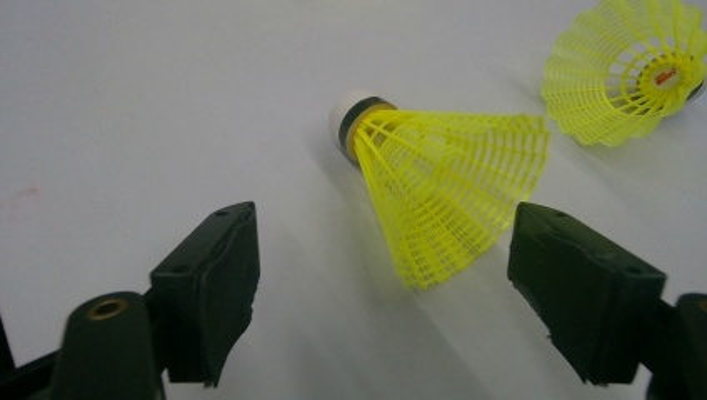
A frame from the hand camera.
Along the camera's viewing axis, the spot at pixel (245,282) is 85 mm out.
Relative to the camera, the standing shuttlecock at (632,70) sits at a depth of 192 mm.
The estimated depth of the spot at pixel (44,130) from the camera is 153 mm.
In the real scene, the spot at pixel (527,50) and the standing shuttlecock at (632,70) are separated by 55 mm, point to point.
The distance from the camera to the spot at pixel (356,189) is 153 mm.
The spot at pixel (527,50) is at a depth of 216 mm.
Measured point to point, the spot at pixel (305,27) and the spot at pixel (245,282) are 170 mm apart.
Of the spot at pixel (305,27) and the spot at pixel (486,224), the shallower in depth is the spot at pixel (486,224).
